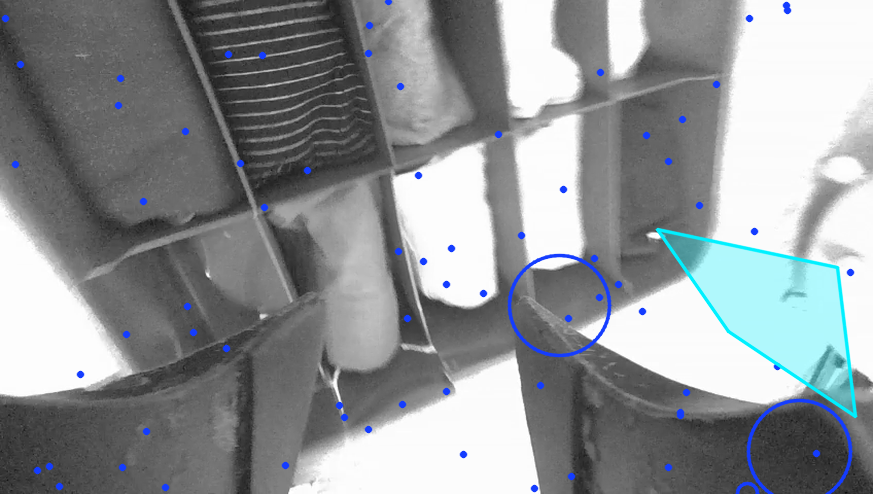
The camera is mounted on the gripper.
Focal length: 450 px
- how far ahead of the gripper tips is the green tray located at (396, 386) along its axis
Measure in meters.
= 0.013
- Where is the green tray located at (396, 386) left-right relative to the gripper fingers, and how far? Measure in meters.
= left by 0.015
